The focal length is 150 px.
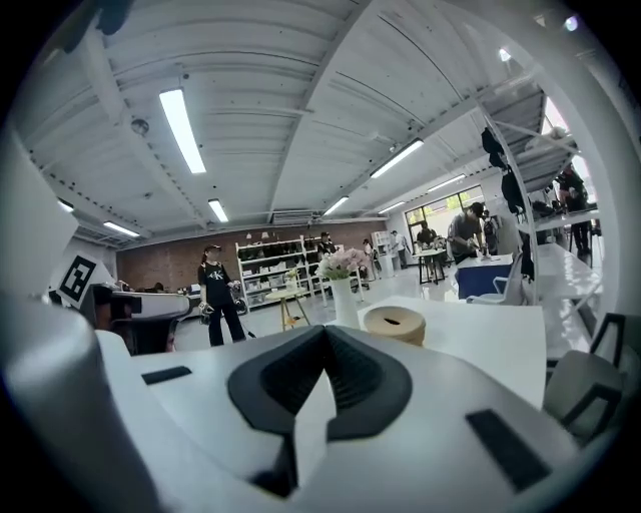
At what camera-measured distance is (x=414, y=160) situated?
282.6 centimetres

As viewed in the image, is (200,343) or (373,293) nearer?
(200,343)

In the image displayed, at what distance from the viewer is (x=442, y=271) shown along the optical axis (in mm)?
3144

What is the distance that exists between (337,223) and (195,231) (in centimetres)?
487.3

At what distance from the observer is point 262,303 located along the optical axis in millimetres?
4102

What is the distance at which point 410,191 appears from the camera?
13.502 feet

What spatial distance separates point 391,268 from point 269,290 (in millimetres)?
4159

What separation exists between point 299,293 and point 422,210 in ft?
16.341

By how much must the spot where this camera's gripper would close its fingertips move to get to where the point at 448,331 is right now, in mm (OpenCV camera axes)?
(439, 225, 298)

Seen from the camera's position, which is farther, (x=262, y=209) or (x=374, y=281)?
(x=374, y=281)

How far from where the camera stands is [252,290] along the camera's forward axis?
13.162ft

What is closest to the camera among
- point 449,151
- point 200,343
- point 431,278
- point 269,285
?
point 200,343

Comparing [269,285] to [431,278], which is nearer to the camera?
[431,278]

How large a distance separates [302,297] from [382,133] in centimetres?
445.7

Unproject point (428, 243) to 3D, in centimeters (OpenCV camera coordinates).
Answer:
(281.3, -21.8, 364.1)

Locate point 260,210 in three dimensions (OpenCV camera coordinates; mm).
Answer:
(-1965, -1262, 4335)

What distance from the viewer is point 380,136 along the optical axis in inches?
69.76

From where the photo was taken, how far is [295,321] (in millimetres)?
2070

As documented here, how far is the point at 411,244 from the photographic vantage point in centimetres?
490.1

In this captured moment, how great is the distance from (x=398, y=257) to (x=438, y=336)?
5.277m

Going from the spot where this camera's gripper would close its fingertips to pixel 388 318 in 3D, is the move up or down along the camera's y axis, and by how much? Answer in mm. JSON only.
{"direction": "down", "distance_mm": 180}

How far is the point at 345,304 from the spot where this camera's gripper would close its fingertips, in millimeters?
503

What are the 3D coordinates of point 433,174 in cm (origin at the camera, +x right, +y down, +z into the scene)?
(295.3, -210.7, 332.9)

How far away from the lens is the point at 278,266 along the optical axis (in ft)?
14.482

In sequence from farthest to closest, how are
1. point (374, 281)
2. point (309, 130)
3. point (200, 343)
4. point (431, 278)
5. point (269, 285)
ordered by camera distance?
point (374, 281)
point (269, 285)
point (431, 278)
point (200, 343)
point (309, 130)

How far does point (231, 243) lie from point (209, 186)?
7.736 feet

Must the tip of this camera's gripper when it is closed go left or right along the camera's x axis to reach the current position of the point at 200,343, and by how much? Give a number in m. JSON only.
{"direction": "left", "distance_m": 2.275}
